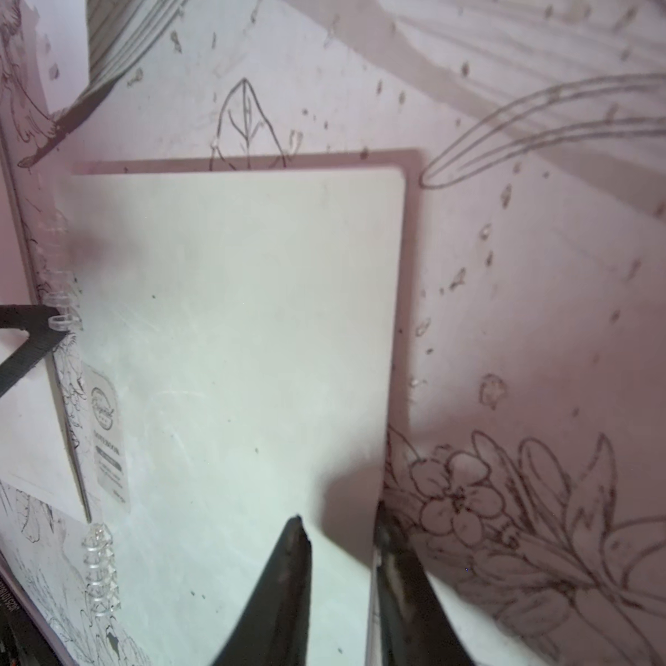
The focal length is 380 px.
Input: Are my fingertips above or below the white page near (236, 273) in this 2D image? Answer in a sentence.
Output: The fingertips appear below the white page near (236, 273) in the 2D image.
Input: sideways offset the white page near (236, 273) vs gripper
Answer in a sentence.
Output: The lateral move that lines the hand up with the white page near (236, 273) is 3.0 centimeters left.
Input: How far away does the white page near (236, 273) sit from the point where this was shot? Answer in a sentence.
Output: The white page near (236, 273) has a depth from the camera of 10.6 centimeters.
